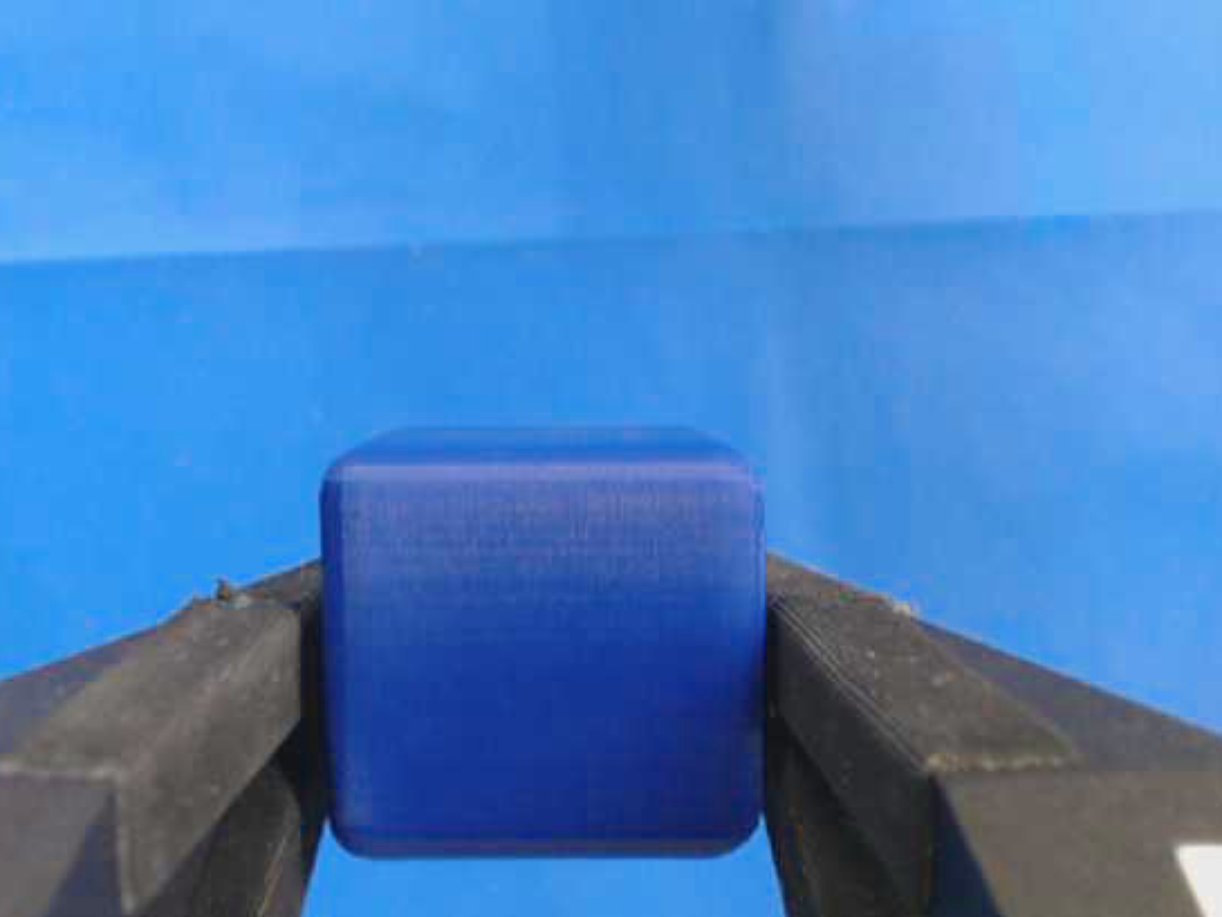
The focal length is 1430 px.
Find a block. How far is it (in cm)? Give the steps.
Pixel: (543, 595)
Edge pixels: (323, 642), (763, 642)
Size in pixels = 763 − 323 = 440 px
Real size ≈ 4.1 cm
Distance from the camera = focal length × real size / size in pixels = 1430 × 4.1 / 440 = 13.3 cm
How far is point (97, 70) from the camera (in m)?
0.34
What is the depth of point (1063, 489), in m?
0.35
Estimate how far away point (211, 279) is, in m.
0.35
